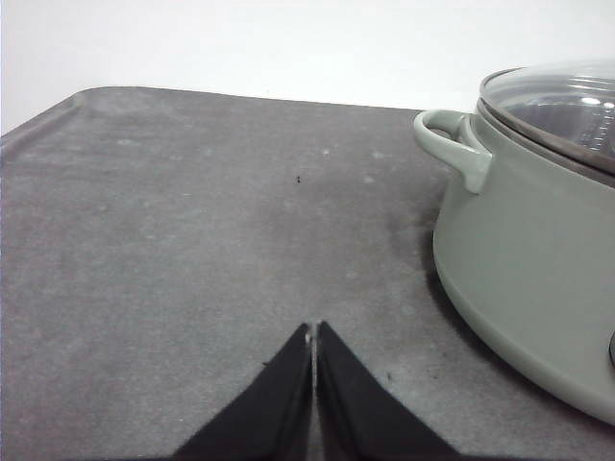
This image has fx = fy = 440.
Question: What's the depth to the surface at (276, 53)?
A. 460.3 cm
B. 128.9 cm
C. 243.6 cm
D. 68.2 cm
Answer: D.

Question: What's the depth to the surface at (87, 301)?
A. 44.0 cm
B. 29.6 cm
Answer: B.

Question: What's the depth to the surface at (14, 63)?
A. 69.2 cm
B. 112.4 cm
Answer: A.

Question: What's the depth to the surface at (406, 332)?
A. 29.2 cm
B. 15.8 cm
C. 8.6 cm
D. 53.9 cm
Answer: A.

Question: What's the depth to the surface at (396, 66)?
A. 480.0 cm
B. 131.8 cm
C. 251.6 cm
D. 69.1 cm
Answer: D.

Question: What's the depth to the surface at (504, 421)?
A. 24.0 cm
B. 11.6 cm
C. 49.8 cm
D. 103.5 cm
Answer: A.

